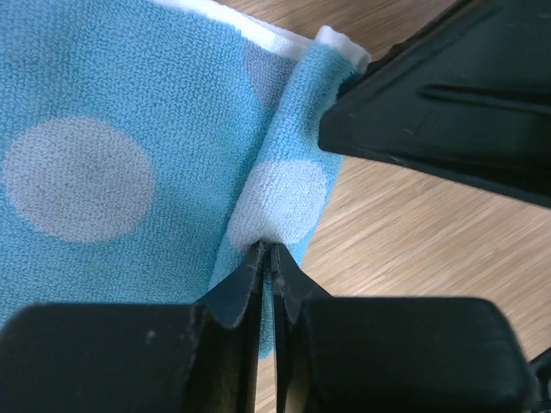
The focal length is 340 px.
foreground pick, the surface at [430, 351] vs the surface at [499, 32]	surface at [430, 351]
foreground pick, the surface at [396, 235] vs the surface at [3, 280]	surface at [3, 280]
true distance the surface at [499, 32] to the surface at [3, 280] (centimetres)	18.7
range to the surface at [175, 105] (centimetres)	13.2
